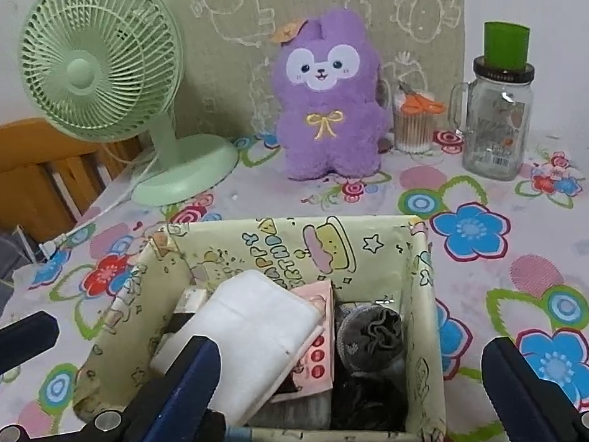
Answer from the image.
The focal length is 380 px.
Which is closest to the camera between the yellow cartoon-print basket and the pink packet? the pink packet
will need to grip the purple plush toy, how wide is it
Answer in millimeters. 122 mm
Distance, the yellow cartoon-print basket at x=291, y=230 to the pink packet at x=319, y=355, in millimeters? 89 mm
